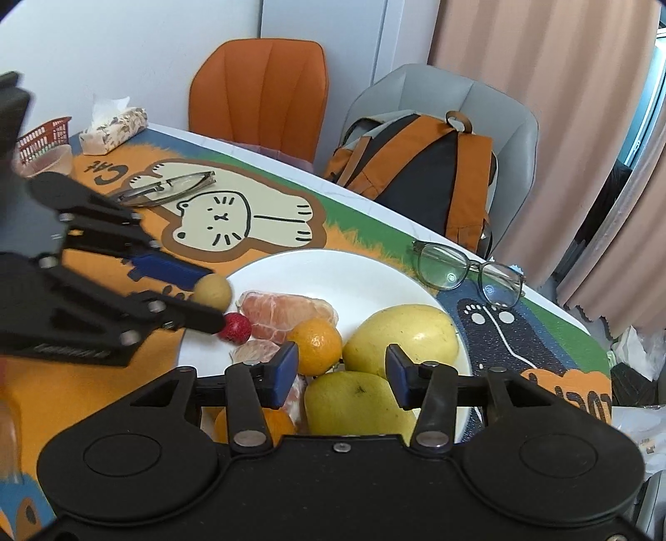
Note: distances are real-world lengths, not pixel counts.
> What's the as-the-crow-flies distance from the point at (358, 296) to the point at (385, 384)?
10.0 centimeters
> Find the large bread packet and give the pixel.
I don't see any large bread packet in this image.
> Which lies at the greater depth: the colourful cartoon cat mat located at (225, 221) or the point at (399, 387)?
The colourful cartoon cat mat located at (225, 221)
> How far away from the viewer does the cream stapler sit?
The camera can't see the cream stapler from here.
